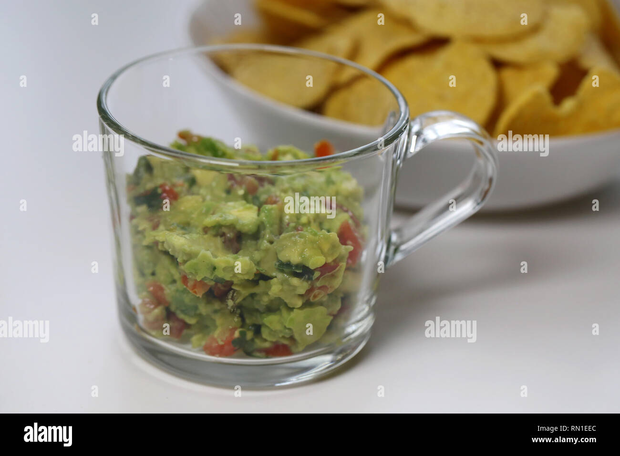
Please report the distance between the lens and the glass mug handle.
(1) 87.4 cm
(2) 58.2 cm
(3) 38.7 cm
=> (3)
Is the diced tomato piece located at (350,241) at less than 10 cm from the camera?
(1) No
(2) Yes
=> (1)
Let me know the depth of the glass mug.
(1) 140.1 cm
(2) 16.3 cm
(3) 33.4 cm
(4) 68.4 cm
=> (3)
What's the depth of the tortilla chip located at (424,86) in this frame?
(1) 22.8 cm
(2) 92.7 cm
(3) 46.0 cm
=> (3)
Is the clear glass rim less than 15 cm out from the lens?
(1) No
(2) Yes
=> (1)
